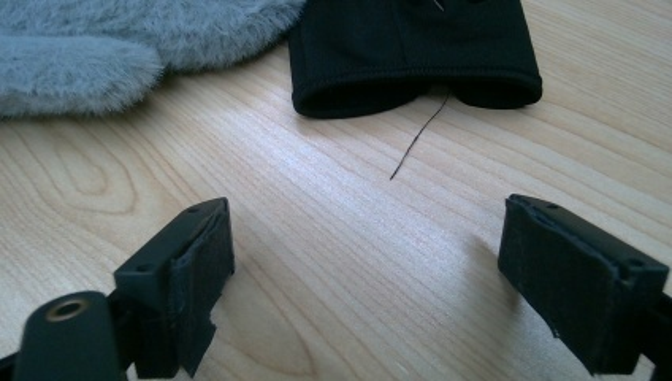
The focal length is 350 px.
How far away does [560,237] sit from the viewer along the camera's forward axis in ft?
0.229

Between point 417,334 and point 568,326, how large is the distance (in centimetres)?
3.7

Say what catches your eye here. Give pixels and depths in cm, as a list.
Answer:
- black glove (411,54): 12.0 cm

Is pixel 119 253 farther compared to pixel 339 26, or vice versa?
pixel 339 26

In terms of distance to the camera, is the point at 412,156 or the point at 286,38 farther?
the point at 286,38

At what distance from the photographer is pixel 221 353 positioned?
91 millimetres

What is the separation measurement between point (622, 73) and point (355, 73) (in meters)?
0.115

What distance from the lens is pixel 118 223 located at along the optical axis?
10.8 centimetres

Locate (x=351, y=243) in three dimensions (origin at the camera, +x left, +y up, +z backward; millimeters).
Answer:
(-5, -17, -107)

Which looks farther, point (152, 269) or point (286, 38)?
point (286, 38)

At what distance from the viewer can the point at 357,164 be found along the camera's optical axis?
12.1 centimetres

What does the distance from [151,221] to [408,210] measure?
0.269 feet

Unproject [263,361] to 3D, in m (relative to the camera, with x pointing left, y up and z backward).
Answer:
(0.019, -0.045, -0.090)

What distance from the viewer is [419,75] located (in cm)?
11.6

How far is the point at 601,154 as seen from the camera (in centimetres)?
12.2

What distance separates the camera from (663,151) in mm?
123

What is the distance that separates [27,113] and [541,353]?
190 mm

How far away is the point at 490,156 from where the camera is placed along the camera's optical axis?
4.82 inches
